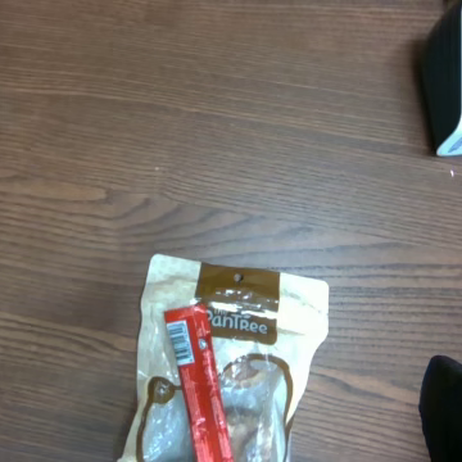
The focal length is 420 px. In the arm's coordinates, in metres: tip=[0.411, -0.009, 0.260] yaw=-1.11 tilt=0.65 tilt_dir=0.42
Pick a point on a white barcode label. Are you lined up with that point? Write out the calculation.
White barcode label: pixel (176, 327)
Going straight down, the gripper lands at: (185, 334)
Error right in the image ~ -0.008 m
Error up in the image ~ 0.005 m
Image right, in the arm's axes = (cos(yaw), sin(yaw)) = (cos(-1.11), sin(-1.11)) = (0.445, -0.896)
Image up, in the arm's axes = (-sin(yaw), cos(yaw)) = (0.896, 0.445)
Move = error right * image right + error up * image up = -0.008 * (0.445, -0.896) + 0.005 * (0.896, 0.445) = (0.001, 0.009) m
Goal = tip + move = (0.411, -0.009) + (0.001, 0.009) = (0.412, 0.000) m
Length of the move = sqrt(0.001**2 + 0.009**2) = 0.009 m
Lined up (within 0.02 m)? 0.009 < 0.02, so yes
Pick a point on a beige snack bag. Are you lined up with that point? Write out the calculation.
Beige snack bag: pixel (267, 306)
Going straight down, the gripper lands at: (185, 334)
Error right in the image ~ 0.067 m
Error up in the image ~ 0.023 m
Image right, in the arm's axes = (cos(yaw), sin(yaw)) = (cos(-1.11), sin(-1.11)) = (0.445, -0.896)
Image up, in the arm's axes = (-sin(yaw), cos(yaw)) = (0.896, 0.445)
Move = error right * image right + error up * image up = 0.067 * (0.445, -0.896) + 0.023 * (0.896, 0.445) = (0.050, -0.050) m
Goal = tip + move = (0.411, -0.009) + (0.050, -0.050) = (0.461, -0.059) m
Length of the move = sqrt(0.050**2 + (-0.050)**2) = 0.071 m
Lined up (within 0.02 m)? 0.071 >= 0.02, so no
